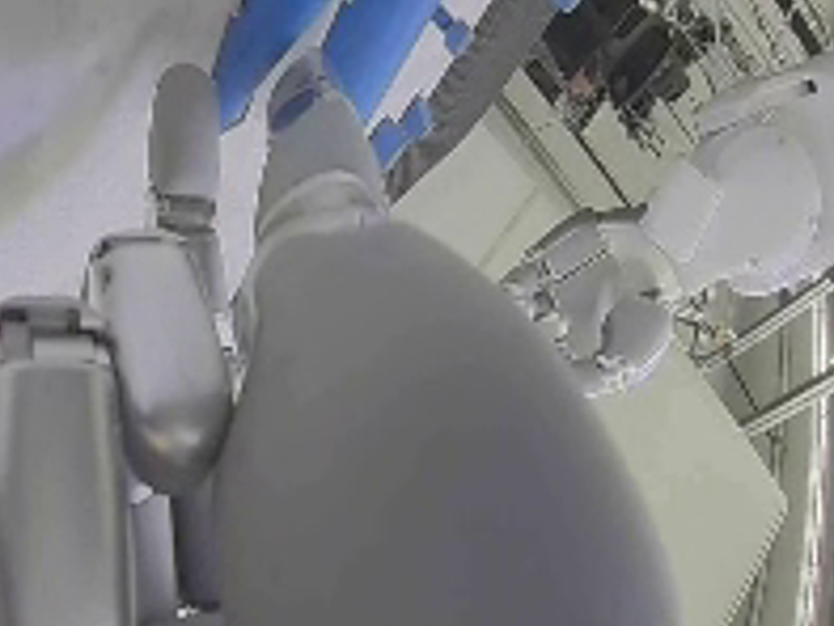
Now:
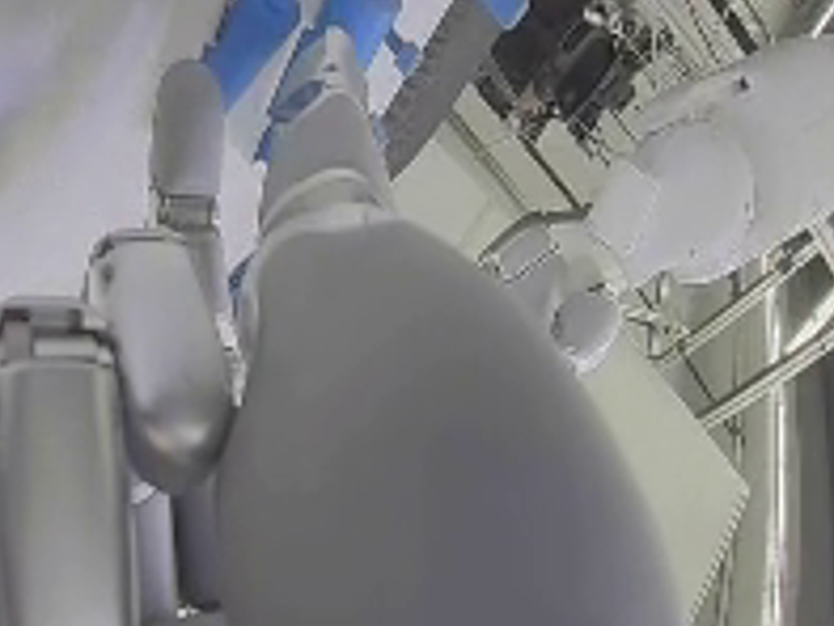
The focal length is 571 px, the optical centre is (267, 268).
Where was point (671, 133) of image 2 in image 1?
[733, 134]
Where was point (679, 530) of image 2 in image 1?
[705, 539]
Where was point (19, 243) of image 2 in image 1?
[26, 227]
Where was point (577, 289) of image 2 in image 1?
[629, 294]
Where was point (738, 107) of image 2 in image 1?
[805, 111]
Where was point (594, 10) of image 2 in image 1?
out of view
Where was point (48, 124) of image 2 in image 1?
[53, 101]
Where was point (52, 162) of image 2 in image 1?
[60, 142]
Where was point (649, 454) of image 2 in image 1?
[690, 458]
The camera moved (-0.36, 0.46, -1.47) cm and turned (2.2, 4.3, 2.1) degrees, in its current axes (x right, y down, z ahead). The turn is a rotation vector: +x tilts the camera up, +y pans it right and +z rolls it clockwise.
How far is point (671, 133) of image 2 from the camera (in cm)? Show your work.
Match in image 1: (733, 134)
Lens distortion: too large to triangulate
Depth ≈ 33.6 cm
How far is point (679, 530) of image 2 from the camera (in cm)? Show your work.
Match in image 1: (705, 539)
Lens distortion: too large to triangulate
Depth ≈ 105.0 cm
